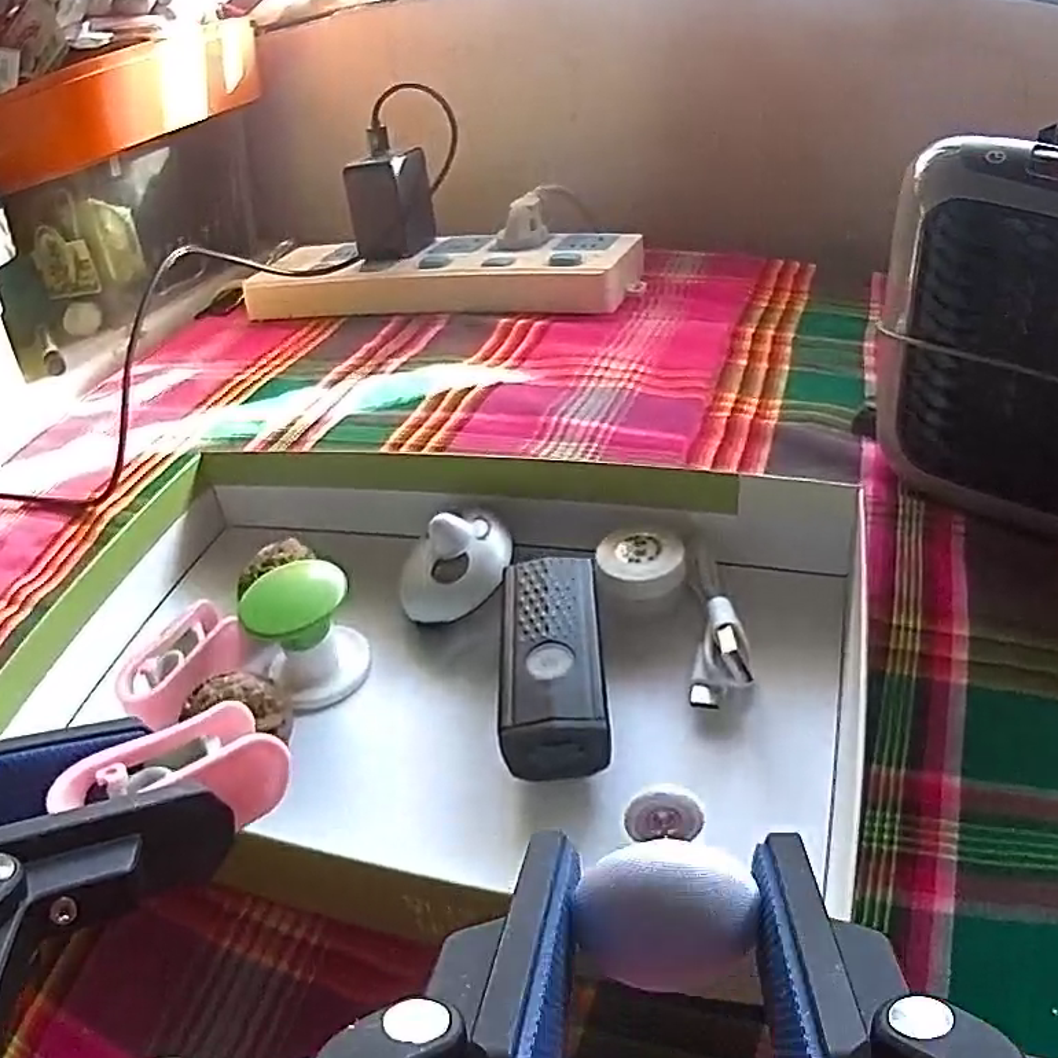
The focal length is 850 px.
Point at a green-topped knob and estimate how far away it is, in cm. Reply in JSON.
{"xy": [291, 608], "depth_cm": 21.9}
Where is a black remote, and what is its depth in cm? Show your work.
Position in the image: (551, 712)
Opposite edges: (500, 672), (603, 662)
Size in the image = √((603 − 500)² + (672 − 662)²) = 103 px
Actual size ≈ 2.6 cm
Depth = focal length × actual size / size in the image = 850 × 2.6 / 103 = 21.5 cm
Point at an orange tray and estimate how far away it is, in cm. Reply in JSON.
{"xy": [124, 99], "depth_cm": 40.2}
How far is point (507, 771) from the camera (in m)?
0.215
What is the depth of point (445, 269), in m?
0.439
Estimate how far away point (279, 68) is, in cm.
52.4
